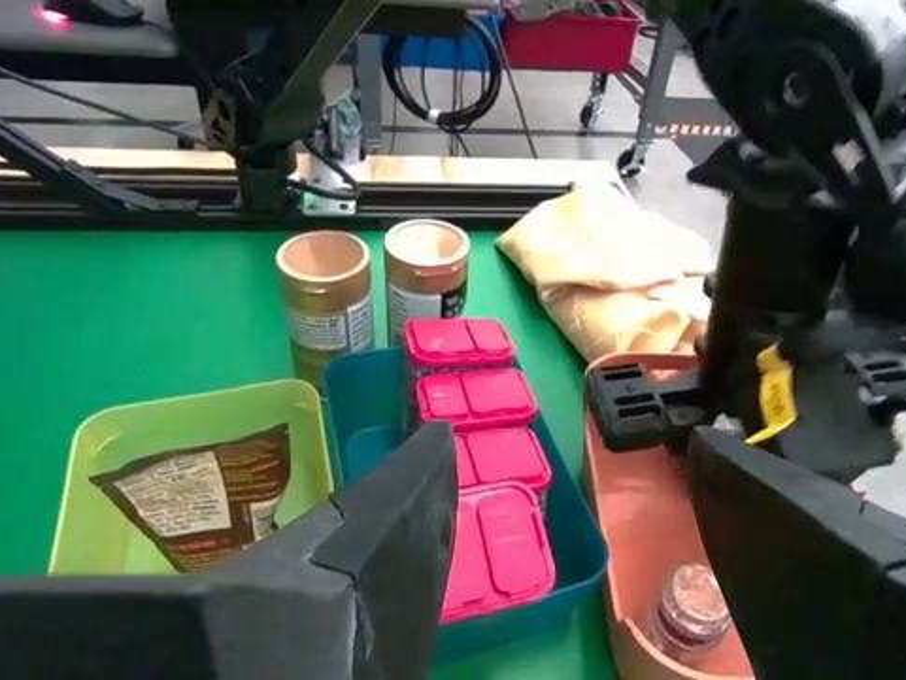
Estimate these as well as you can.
Q: The brown packet @ x=195, y=493, left of the hand or right of it?
A: left
Q: Work out how far the red container @ x=501, y=569 is from the camera's viewpoint.
A: 9.2 inches
Q: Am I closer to the toppled jar @ x=689, y=622 or to the blue bin @ x=367, y=376?
A: the toppled jar
Q: How far in front of the end effector tip, along its axis, is the brown packet @ x=195, y=493?
A: 6.3 inches
Q: How far is the red container @ x=501, y=569 displaced sideways from the gripper fingers?
A: 0.7 inches left
